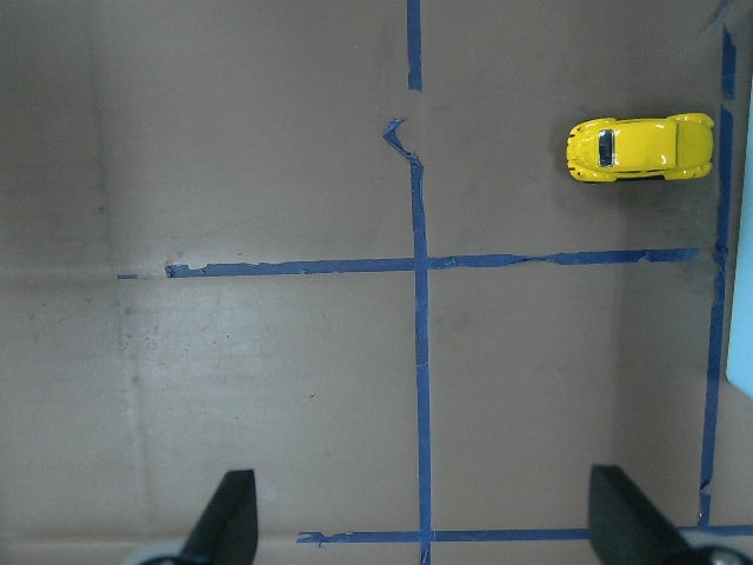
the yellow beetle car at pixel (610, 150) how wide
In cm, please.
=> Around 4.2cm, I'd say.
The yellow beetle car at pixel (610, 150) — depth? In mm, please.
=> Around 393mm.
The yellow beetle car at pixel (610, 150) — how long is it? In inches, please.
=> Around 4.1in, longest side.
